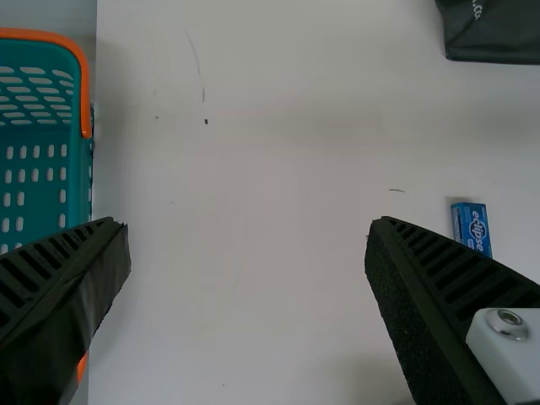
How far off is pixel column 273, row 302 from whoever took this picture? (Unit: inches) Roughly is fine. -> 15 in
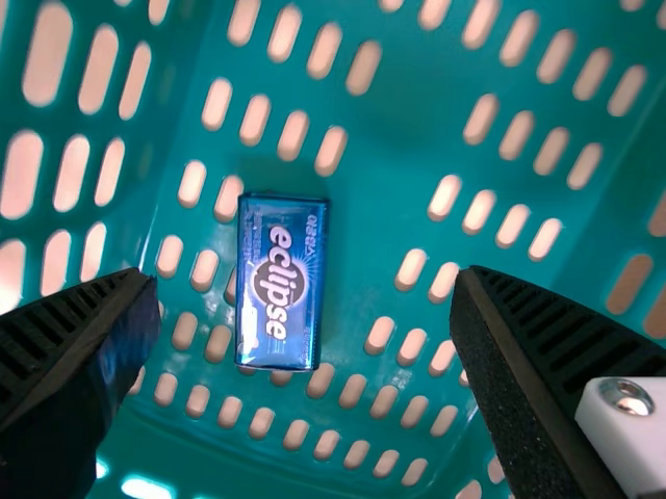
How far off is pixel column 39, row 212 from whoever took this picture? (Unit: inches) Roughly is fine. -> 5 in
